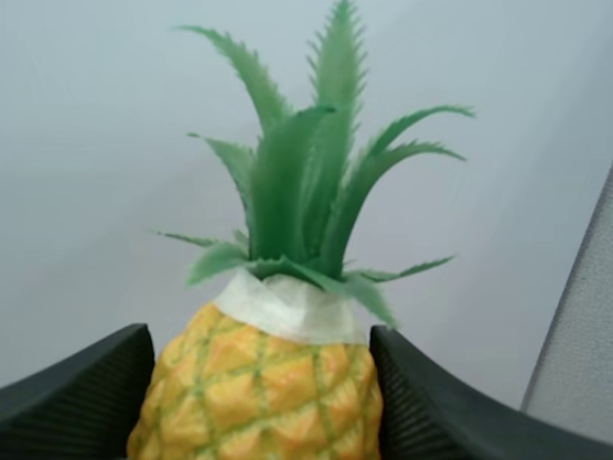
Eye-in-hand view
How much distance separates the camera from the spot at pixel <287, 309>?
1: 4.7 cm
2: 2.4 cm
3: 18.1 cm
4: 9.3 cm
4: 9.3 cm
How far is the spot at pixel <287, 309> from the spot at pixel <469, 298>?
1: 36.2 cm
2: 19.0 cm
1: 36.2 cm
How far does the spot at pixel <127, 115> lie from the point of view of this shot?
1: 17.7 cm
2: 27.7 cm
2: 27.7 cm
